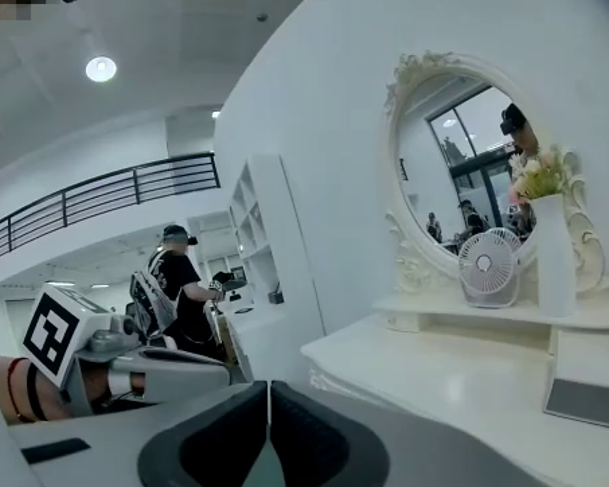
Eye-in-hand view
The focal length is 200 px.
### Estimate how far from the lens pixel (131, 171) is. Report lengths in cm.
302.7 cm

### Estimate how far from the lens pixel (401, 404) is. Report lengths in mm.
321 mm

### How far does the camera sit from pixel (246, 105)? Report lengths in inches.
73.2 in

